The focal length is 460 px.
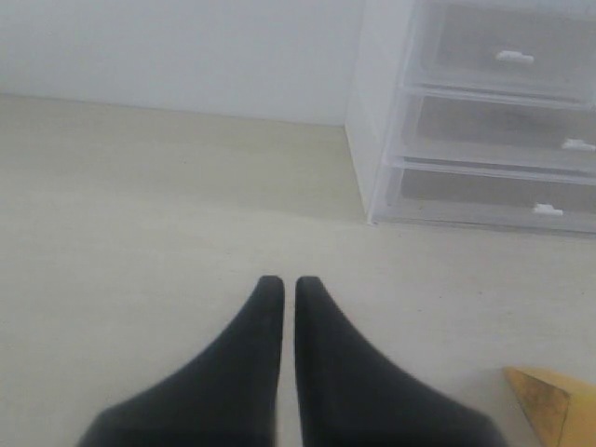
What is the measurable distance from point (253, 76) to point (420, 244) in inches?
13.53

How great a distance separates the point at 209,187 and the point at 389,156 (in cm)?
20.2

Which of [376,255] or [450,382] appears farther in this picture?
[376,255]

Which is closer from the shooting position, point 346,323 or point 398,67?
point 346,323

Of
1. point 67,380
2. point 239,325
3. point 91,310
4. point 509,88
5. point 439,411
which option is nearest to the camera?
point 439,411

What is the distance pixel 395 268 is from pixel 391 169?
3.84 inches

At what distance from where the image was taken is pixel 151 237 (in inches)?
16.87

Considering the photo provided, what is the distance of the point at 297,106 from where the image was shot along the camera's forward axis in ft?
2.20

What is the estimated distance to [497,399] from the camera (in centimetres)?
31.8

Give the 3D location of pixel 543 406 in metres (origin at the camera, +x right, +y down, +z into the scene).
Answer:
(0.161, 0.133, 0.302)

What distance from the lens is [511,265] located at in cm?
44.4

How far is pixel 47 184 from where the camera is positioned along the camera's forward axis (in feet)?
1.60

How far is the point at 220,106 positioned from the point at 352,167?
226 mm

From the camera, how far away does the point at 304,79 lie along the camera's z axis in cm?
65.0

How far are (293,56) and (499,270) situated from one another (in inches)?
15.09

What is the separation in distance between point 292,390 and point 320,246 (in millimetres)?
158

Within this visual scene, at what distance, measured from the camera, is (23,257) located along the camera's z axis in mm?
392

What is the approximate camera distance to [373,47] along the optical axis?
51.0cm

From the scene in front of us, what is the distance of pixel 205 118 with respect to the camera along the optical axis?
668 mm

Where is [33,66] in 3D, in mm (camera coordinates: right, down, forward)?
(-367, -191, 648)

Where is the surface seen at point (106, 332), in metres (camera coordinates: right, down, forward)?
(-0.137, 0.094, 0.335)

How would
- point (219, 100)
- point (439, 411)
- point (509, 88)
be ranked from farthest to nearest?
point (219, 100), point (509, 88), point (439, 411)

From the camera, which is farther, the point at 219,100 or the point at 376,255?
the point at 219,100
